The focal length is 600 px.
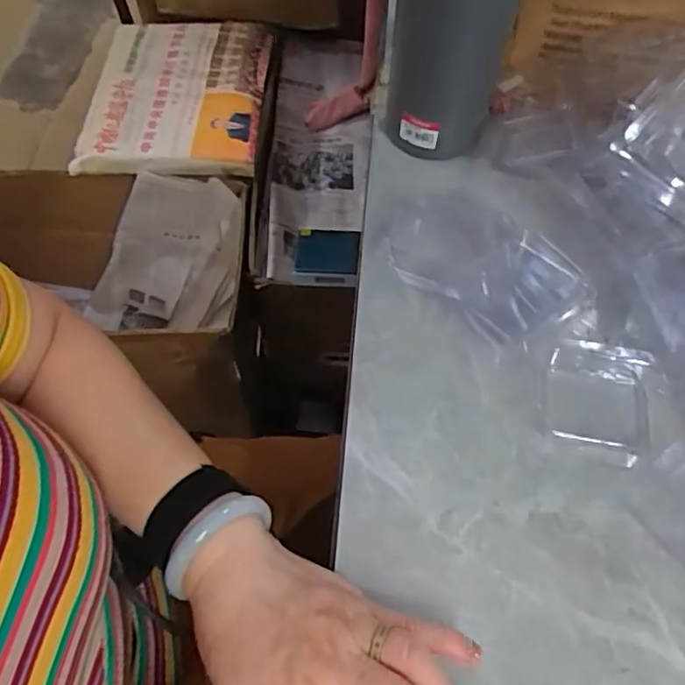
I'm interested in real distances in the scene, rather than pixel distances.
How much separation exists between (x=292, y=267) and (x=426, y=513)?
563 mm

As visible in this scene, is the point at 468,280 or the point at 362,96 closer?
the point at 468,280

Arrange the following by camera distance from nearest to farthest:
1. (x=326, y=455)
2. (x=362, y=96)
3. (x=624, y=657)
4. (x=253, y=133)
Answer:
(x=624, y=657), (x=326, y=455), (x=253, y=133), (x=362, y=96)

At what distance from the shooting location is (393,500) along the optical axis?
0.362m

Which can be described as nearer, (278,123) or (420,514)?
(420,514)

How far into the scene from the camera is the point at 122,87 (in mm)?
973

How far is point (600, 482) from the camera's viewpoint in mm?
367

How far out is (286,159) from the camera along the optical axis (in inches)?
39.91

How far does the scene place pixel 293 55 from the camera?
1.100 metres

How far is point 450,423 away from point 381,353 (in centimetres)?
6.7

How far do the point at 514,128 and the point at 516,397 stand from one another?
21.2 cm

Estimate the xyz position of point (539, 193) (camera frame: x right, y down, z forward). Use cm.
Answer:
(14.9, -11.3, 45.1)

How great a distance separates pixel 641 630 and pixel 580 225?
267mm

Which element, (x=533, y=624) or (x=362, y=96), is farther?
(x=362, y=96)

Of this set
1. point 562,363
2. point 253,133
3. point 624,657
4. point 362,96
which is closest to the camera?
point 624,657

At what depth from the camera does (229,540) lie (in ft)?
1.054

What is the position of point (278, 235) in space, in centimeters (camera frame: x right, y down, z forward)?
(-9.8, -16.4, 91.0)

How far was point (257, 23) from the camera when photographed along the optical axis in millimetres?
1055

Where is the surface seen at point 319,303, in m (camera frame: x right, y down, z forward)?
(-0.033, -0.056, 0.854)

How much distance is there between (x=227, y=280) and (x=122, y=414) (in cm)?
79.5

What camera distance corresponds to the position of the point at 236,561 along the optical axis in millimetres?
314

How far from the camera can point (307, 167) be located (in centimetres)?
100.7

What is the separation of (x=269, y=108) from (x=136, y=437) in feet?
2.547
